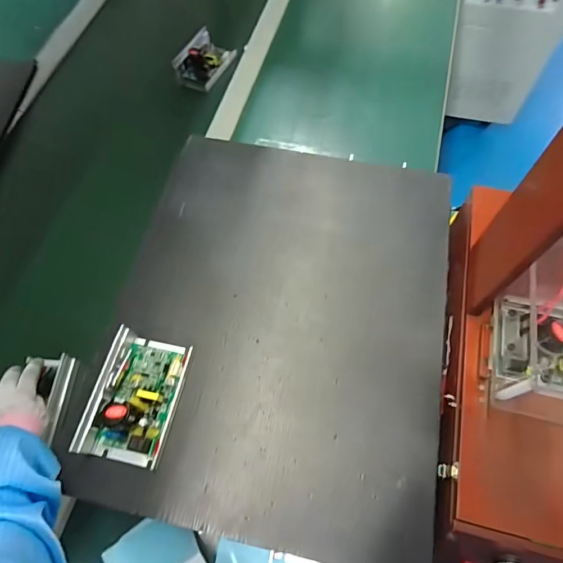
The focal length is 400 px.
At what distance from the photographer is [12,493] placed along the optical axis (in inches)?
14.48

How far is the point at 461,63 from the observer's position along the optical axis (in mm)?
1429

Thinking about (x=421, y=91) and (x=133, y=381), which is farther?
(x=421, y=91)

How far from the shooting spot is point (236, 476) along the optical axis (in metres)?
0.418

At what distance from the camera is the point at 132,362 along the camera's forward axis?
45.6 centimetres

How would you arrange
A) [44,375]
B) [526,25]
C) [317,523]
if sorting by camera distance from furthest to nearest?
[526,25] > [44,375] > [317,523]

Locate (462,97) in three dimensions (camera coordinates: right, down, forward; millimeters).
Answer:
(685, -696, 1525)

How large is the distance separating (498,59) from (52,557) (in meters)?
1.712

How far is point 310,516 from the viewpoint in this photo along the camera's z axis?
0.401 meters

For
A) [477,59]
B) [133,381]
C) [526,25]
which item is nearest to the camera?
[133,381]

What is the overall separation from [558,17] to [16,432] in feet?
5.501

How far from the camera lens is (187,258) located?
0.526 metres

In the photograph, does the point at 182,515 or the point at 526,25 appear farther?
the point at 526,25

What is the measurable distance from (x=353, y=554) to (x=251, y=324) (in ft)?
0.839

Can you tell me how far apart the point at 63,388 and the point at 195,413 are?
26.3 cm

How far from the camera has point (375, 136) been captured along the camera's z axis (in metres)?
0.786

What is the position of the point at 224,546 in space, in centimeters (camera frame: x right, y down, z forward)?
(-7.0, 32.5, 49.3)

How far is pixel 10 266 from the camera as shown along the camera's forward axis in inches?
29.41

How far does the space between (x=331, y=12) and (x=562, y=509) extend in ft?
3.339

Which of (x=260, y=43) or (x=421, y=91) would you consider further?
(x=260, y=43)

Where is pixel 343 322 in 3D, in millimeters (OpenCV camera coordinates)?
(76, 50, 495)

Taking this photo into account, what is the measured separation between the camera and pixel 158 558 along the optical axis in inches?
19.26

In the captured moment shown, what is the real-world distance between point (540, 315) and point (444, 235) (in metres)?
0.183
